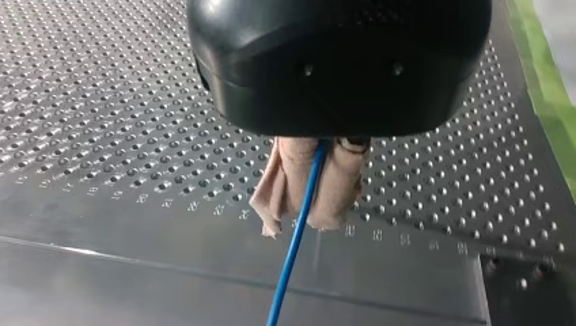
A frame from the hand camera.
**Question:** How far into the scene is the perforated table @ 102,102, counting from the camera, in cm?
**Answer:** 40.1

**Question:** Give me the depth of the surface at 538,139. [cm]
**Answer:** 38.4

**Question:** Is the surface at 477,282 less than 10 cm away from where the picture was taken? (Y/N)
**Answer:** N

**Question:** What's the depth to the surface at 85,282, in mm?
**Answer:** 265

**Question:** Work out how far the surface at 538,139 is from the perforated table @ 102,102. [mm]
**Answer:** 414

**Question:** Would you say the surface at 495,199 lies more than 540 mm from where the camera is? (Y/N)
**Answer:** N

